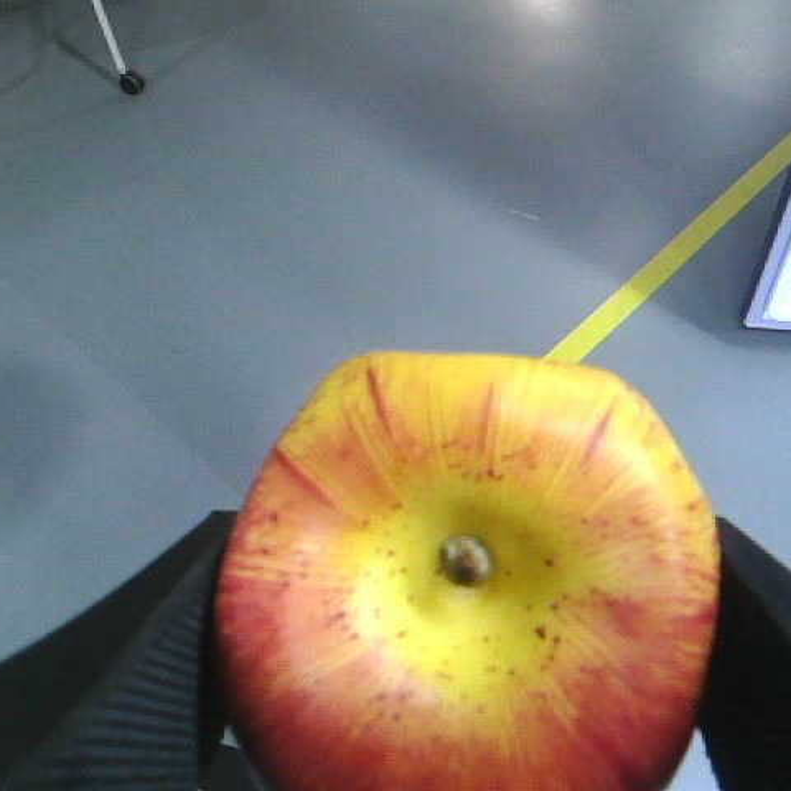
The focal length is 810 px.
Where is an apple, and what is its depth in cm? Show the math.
Pixel: (465, 600)
Edge pixels: (221, 571), (717, 571)
Apparent size = 717 − 221 = 496 px
True size ≈ 6.2 cm
Depth = focal length × true size / apparent size = 810 × 6.2 / 496 = 10.1 cm
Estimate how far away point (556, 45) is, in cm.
215.3
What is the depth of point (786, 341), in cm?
148.6
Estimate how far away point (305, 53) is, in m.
2.168
